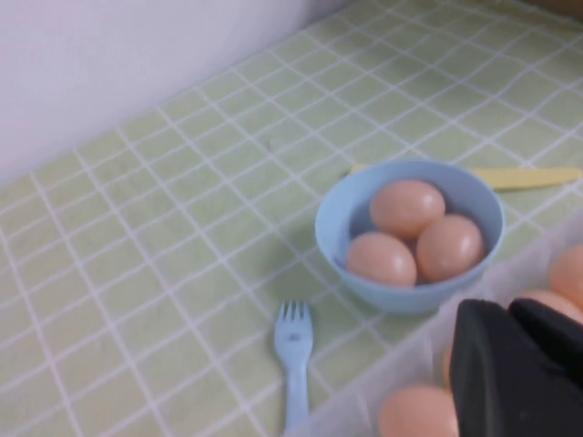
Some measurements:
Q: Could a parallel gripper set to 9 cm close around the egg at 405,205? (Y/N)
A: Y.
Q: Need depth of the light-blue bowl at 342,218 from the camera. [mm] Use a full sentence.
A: In camera coordinates, the light-blue bowl at 342,218 has a depth of 412 mm.
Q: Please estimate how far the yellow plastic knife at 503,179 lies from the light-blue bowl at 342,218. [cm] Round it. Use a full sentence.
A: The direct distance between the yellow plastic knife at 503,179 and the light-blue bowl at 342,218 works out to 13 cm.
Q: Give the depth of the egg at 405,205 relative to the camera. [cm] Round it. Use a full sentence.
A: The egg at 405,205 appears at a camera distance of 39 cm.
